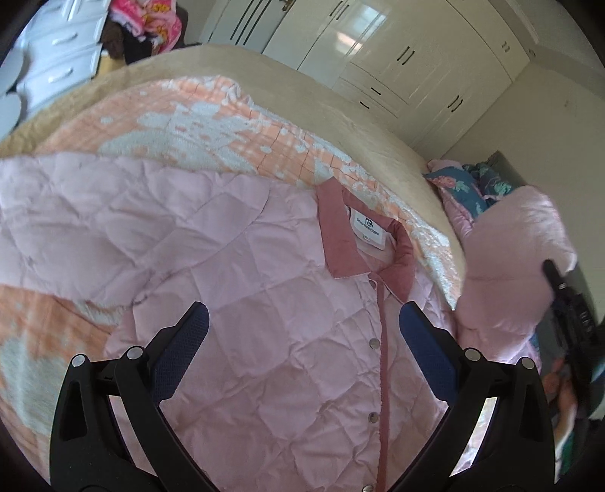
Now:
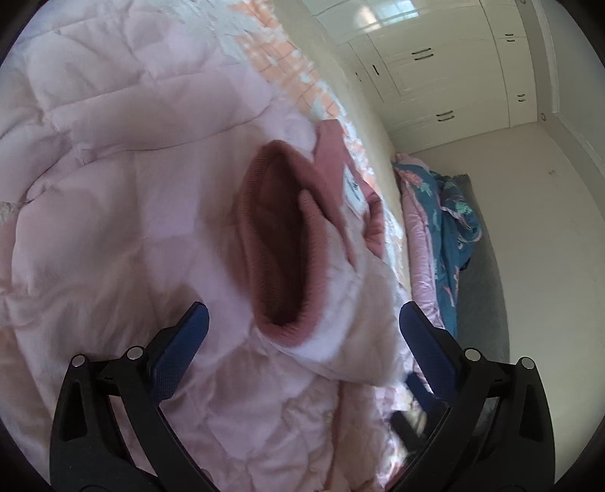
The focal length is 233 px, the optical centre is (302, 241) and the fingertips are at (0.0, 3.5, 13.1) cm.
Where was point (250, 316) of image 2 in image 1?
[287, 345]
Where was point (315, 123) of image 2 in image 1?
[315, 189]
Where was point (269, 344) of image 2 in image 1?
[305, 361]
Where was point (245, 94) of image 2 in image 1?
[248, 199]
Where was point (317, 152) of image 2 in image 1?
[320, 216]
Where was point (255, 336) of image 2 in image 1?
[293, 357]
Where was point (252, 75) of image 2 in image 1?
[248, 180]
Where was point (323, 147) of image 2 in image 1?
[323, 209]
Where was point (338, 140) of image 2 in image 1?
[338, 195]
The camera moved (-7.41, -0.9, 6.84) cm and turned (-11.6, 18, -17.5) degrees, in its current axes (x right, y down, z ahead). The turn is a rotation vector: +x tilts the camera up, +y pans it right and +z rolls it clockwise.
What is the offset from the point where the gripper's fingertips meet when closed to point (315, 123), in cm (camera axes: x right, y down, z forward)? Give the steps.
In image 1: (315, 189)
Lens distortion: small
Corrected for the turn = (315, 189) rotated by (11.6, -18, 17.5) degrees = (264, 130)
Shift in x = 264 - 315 = -51 px
Pixels from centre = 264 - 302 = -38 px
Depth = (focal length × move right - pixels from centre × move ahead) / shift = (233 × (-7.41) - (-38) × 6.84) / (-51) = (-1726.53 - (-259.92)) / (-51) = -1466.61 / (-51) = 28.8 cm
Right of the camera ≈ 1.8 cm
Down from the camera ≈ -15.9 cm
Offset = (right, down, depth) - fingertips = (1.8, -15.9, 28.8) - (0.0, 3.5, 13.1) = (1.8, -19.4, 15.7) cm
Between the fingers? no
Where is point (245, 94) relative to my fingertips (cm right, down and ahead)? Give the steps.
In image 1: (248, 199)
Lens distortion: too large to triangulate
Depth ≈ 17.0 cm
Right of the camera ≈ -4.9 cm
Down from the camera ≈ -12.8 cm
Offset = (right, down, depth) - fingertips = (-4.9, -12.8, 17.0) - (0.0, 3.5, 13.1) = (-4.9, -16.3, 3.9) cm
Between the fingers? no
